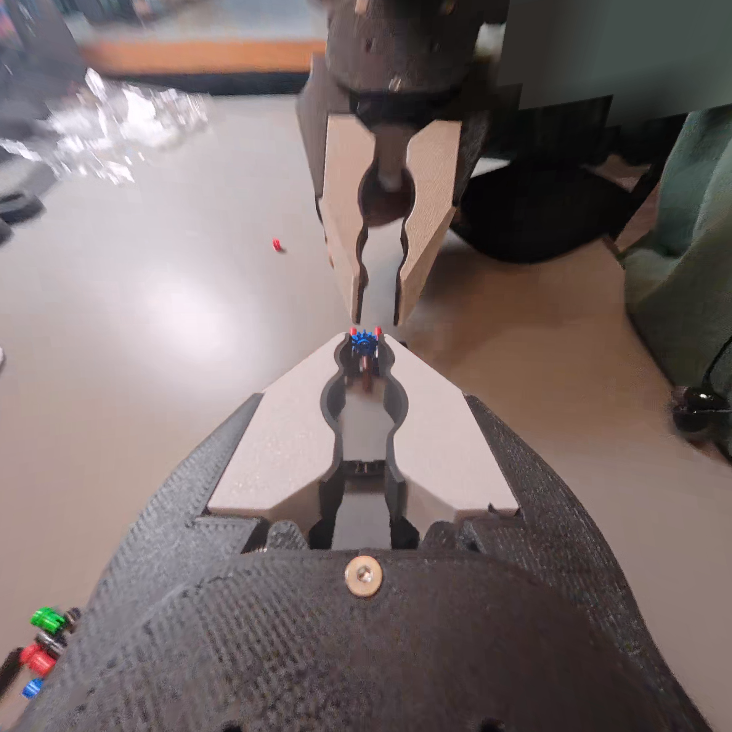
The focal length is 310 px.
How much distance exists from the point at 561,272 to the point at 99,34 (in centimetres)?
77.3

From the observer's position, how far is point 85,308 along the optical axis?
24.0 centimetres

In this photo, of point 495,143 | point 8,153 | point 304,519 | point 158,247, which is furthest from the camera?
point 8,153

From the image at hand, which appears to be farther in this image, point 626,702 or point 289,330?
point 289,330

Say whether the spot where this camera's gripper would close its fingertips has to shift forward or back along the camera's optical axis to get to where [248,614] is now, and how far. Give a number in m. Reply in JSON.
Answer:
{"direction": "back", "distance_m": 0.107}

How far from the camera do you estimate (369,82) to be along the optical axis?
14.8 centimetres

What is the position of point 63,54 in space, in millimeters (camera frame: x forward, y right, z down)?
(413, -407, -419)

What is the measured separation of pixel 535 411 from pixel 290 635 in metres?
0.184

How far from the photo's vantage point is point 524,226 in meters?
0.264

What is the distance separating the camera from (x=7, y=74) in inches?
14.41

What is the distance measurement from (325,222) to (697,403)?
220mm

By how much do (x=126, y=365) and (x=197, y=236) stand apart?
15.0 centimetres

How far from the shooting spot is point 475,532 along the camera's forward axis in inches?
2.38

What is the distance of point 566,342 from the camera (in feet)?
0.713

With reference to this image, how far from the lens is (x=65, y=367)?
0.209 meters

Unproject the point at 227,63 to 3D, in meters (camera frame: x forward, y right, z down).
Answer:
(0.481, -0.217, -0.473)

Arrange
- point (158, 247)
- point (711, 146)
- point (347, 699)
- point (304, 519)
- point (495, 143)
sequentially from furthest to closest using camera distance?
point (158, 247)
point (495, 143)
point (711, 146)
point (304, 519)
point (347, 699)

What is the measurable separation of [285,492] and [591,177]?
1.301 ft

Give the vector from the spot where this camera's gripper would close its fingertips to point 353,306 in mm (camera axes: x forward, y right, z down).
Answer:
(8, -7, -17)

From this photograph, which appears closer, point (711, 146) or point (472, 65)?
point (472, 65)

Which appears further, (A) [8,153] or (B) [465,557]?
(A) [8,153]

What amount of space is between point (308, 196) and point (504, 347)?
10.32 inches

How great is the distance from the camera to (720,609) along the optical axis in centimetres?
13.3

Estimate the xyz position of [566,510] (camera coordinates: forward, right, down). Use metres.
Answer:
(0.064, 0.042, 0.030)

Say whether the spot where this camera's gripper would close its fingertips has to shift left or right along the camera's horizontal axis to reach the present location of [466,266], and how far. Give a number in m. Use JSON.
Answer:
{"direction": "right", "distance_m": 0.087}

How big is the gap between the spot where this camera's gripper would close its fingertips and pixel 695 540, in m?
0.186

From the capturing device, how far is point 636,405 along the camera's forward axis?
0.189 metres
